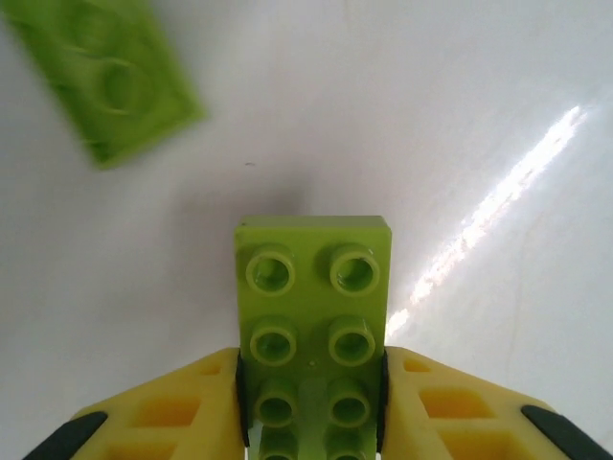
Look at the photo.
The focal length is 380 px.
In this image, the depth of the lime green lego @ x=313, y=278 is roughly 7.9 centimeters.
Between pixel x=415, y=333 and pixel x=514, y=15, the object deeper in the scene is pixel x=415, y=333.
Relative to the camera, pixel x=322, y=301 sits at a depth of 8.0 centimeters.
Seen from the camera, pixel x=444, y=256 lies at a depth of 11.7 centimeters.
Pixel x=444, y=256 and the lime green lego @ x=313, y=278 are 5.7 centimeters apart.
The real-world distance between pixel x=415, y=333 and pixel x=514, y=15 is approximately 9.7 centimeters.
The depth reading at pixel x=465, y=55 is 10.4 centimeters.
